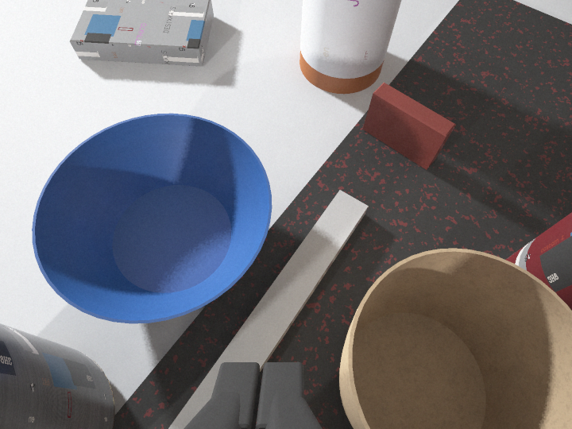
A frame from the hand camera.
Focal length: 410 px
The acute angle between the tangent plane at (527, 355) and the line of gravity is 5°.
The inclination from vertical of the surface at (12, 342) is 0°.
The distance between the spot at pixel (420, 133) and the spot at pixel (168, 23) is 20cm.
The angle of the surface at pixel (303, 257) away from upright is 90°.
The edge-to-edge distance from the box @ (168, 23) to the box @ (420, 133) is 13cm.
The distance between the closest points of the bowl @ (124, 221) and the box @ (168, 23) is 9cm.
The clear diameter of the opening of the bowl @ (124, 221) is 11cm.
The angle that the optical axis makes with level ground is 63°.
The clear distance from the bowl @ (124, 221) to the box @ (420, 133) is 9cm.
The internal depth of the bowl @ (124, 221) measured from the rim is 4cm.
